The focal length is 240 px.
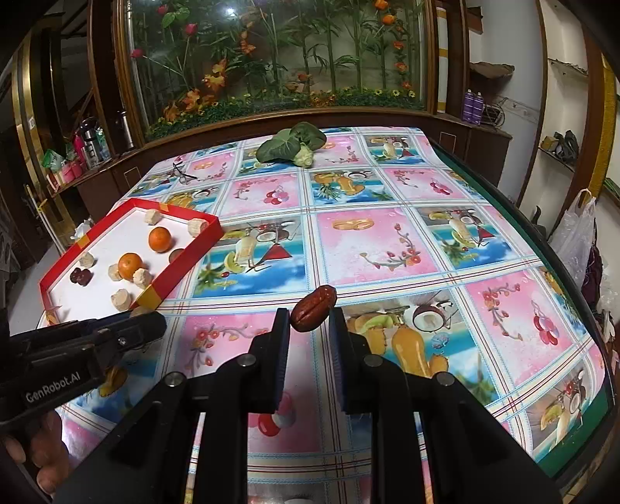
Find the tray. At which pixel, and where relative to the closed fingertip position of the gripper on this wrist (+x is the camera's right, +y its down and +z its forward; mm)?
(182, 256), offset (-134, -36, 101)

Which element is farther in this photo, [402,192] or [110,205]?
[110,205]

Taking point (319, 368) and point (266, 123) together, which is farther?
point (266, 123)

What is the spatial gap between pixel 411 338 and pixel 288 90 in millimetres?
1282

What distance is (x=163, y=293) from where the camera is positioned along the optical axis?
0.214m

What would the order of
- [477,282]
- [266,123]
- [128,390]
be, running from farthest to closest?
[266,123] → [477,282] → [128,390]

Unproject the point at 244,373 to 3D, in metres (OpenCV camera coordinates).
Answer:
(-0.021, 0.038, 0.070)

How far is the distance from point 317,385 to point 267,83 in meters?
1.325

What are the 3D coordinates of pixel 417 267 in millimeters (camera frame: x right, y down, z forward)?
(113, 12, 226)

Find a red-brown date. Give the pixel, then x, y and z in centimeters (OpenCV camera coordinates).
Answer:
[313, 313], at (0.3, 2.8, 11.4)

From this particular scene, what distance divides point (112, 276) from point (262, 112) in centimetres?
115.5

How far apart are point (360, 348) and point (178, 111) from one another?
1.441m

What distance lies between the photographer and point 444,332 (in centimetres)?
17.0

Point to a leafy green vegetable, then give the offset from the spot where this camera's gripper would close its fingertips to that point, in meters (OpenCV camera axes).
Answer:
(292, 145), offset (-0.028, -0.238, 0.275)

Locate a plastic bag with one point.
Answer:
(577,236)

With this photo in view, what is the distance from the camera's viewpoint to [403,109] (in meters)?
1.048

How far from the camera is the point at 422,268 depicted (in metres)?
0.226

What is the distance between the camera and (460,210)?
0.972 feet

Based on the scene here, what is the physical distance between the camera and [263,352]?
8.3 cm

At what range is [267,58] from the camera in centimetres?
90.2

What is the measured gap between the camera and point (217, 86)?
3.062 feet
